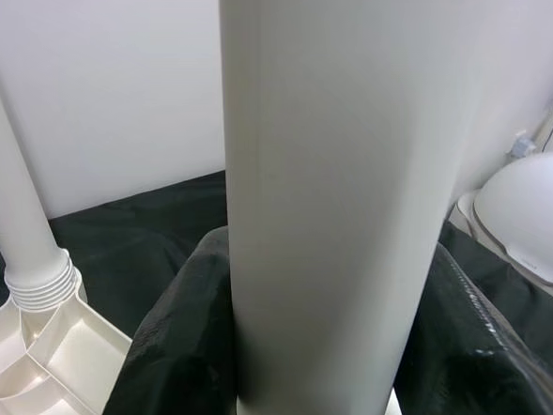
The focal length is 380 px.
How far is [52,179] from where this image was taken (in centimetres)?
41.6

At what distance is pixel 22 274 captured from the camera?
30.3 cm

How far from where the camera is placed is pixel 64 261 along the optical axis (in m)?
0.340

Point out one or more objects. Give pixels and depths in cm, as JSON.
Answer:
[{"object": "white table leg", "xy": [345, 173], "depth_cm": 5.4}]

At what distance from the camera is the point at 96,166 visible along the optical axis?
439mm

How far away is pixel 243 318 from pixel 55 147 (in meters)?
0.417

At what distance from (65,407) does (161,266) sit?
16.4cm

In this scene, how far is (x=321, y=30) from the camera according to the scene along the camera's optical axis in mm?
51

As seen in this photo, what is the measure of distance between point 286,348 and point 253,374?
1.1cm

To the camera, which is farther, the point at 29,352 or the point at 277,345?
the point at 29,352

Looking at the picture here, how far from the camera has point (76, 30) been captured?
0.362 metres

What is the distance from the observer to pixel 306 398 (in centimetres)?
6.4

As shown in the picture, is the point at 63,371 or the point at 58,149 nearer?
the point at 63,371

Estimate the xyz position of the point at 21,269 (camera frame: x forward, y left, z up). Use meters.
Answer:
(0.302, 0.205, -0.050)

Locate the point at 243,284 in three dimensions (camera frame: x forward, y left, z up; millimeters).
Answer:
(61, 5, -12)

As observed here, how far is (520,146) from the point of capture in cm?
103.2

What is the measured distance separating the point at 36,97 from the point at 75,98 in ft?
0.115

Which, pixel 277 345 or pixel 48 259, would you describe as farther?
pixel 48 259
